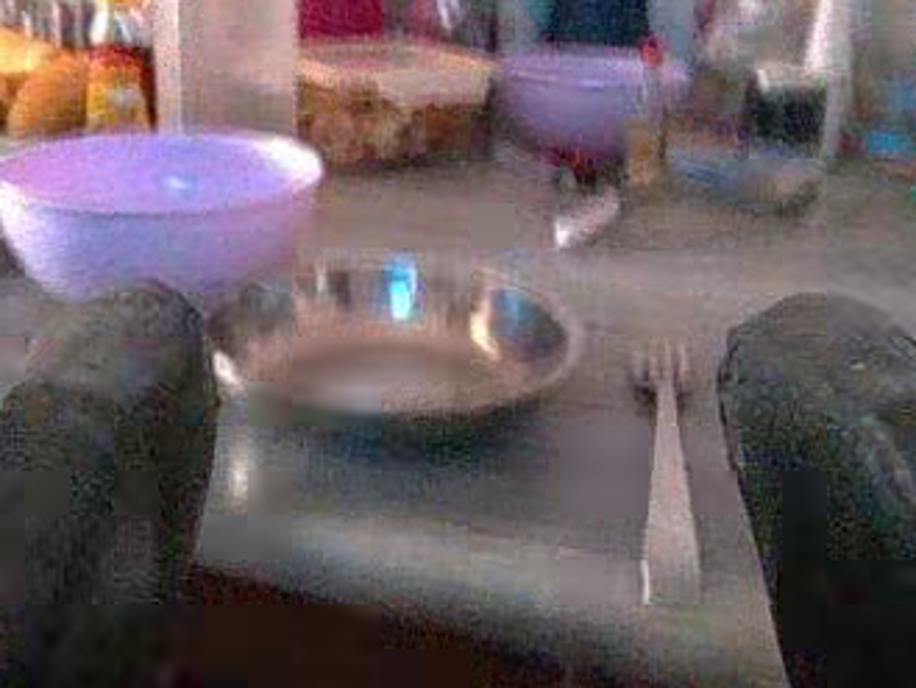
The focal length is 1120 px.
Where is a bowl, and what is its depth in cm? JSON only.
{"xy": [143, 235], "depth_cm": 42.3}
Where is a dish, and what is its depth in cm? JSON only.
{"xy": [366, 341], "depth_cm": 44.5}
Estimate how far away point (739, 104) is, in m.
0.81
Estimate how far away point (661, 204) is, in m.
0.68
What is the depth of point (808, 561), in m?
0.08
